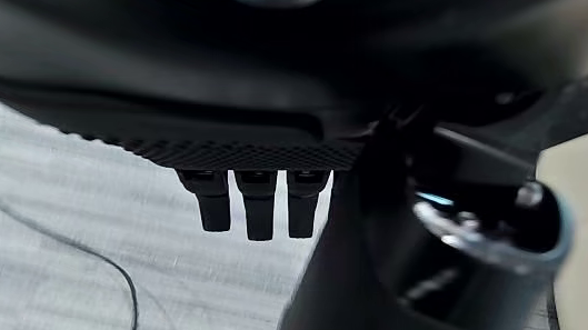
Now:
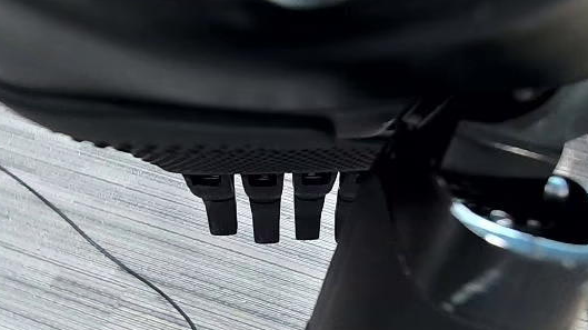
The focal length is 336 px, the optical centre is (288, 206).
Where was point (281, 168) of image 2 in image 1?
on the gripper
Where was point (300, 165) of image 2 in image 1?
on the gripper
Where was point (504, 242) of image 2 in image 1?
moved
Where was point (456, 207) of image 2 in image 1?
moved
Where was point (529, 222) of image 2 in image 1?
on the gripper
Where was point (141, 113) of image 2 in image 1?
on the gripper
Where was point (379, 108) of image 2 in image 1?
on the gripper
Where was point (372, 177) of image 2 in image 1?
on the gripper
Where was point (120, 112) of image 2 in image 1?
on the gripper
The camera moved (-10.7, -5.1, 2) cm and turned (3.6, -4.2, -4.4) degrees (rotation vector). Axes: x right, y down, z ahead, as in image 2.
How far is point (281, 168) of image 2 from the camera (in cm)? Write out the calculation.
Match in image 1: it moves with the camera, so can't triangulate
Estimated depth ≈ 9.0 cm
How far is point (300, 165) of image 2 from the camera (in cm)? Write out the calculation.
Match in image 1: it moves with the camera, so can't triangulate
Estimated depth ≈ 8.6 cm
